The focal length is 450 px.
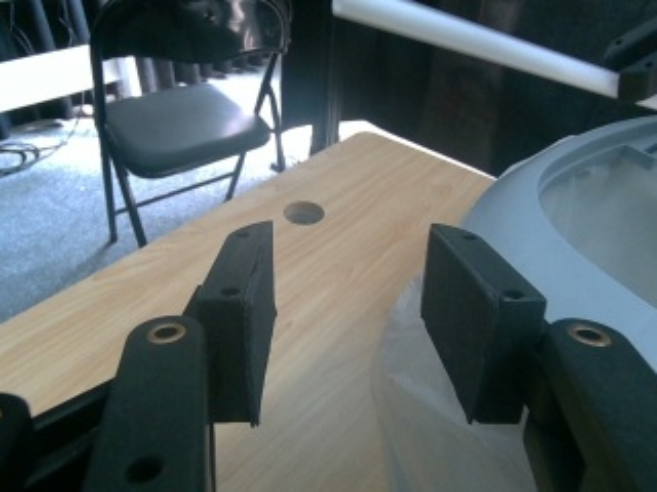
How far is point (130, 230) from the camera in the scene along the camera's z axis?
1414 millimetres

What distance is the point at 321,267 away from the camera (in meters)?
0.47

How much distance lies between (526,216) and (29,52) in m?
2.06

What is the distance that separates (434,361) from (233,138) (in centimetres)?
99.4

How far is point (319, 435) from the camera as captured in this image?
33.4cm

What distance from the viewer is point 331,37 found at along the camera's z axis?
1429 mm

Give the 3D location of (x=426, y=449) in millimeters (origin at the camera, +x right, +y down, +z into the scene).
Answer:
(27, 57, 125)

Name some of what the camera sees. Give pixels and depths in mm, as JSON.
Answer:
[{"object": "bin", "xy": [594, 216], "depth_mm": 202}]

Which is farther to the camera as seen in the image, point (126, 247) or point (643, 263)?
point (126, 247)

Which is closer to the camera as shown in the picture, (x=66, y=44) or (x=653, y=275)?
(x=653, y=275)

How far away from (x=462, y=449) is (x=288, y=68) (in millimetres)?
1505

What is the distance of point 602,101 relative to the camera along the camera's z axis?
120.9cm

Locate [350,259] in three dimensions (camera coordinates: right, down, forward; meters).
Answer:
(0.023, 0.015, 0.488)

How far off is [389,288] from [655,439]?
1.340 ft

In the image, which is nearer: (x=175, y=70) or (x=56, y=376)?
(x=56, y=376)

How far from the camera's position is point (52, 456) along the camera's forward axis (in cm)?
5.9

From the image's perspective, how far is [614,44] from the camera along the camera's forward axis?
0.26 m

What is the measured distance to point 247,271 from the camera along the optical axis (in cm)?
8.4
